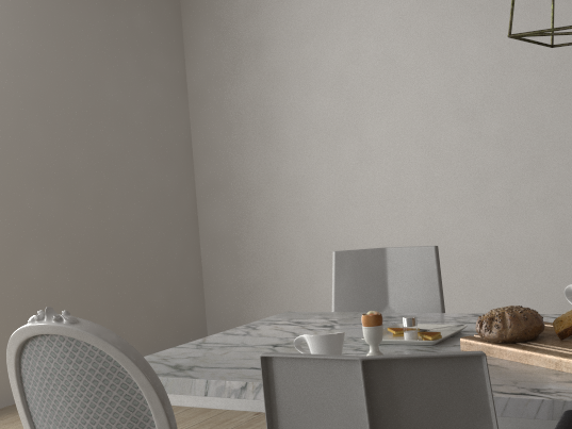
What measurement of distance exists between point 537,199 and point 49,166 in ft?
8.31

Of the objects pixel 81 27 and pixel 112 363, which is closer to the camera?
pixel 112 363

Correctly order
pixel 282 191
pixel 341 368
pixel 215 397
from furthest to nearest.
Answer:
pixel 282 191, pixel 215 397, pixel 341 368

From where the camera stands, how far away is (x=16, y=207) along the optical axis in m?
4.77

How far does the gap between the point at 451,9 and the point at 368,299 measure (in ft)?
7.57

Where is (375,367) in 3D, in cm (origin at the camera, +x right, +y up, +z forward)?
(14, -23, 143)

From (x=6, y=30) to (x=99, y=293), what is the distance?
4.88 ft

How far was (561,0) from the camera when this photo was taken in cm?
466

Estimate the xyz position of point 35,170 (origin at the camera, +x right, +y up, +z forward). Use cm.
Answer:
(-128, 23, 488)

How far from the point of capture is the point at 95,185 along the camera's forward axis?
5238mm

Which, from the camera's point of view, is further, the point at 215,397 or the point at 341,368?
the point at 215,397

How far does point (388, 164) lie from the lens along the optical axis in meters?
5.25

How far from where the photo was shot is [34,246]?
4.86 m

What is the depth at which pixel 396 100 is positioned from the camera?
5.19 meters

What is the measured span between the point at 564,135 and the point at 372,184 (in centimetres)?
112

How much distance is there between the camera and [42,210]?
4.91 meters

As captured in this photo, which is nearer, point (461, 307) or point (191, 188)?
point (461, 307)

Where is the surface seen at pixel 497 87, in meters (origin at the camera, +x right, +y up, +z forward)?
(1.10, 0.66, 4.87)

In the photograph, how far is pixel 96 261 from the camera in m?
5.22

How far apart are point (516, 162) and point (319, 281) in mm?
1387

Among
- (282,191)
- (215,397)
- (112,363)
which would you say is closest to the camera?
(112,363)

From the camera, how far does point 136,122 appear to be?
5547mm

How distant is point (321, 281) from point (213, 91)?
4.48 ft
